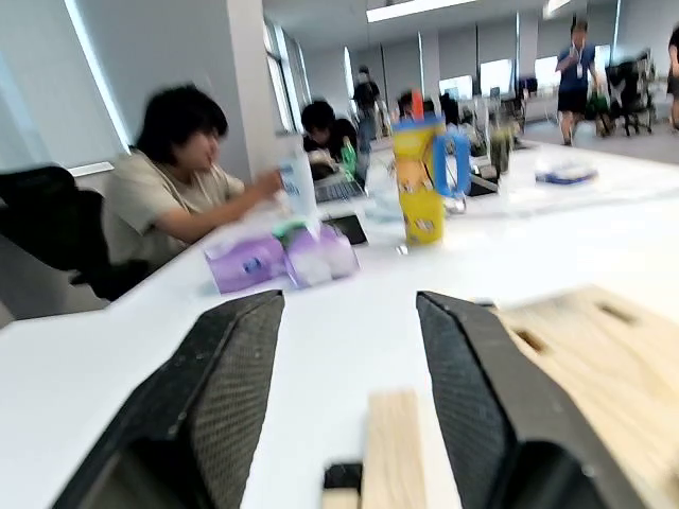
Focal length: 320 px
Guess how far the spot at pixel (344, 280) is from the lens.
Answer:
About 48.4 centimeters
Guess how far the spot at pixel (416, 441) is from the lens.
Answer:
About 20.8 centimeters
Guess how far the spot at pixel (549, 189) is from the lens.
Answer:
About 71.2 centimeters
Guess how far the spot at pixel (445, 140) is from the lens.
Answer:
About 47.2 centimeters
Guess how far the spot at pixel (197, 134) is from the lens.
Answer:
About 103.3 centimeters
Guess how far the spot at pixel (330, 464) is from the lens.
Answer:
About 22.3 centimeters
